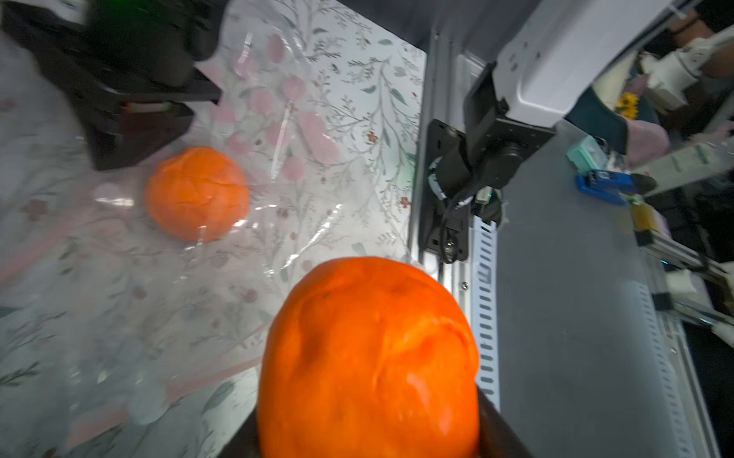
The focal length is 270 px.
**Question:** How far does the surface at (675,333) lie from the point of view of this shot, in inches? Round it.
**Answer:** 19 inches

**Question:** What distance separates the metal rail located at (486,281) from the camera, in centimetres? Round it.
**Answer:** 35 centimetres

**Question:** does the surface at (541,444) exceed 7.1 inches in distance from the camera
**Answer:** yes

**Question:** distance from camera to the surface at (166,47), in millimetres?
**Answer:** 165 millimetres

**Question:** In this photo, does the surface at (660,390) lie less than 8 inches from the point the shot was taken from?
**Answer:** no

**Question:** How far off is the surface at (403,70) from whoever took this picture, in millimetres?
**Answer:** 422 millimetres

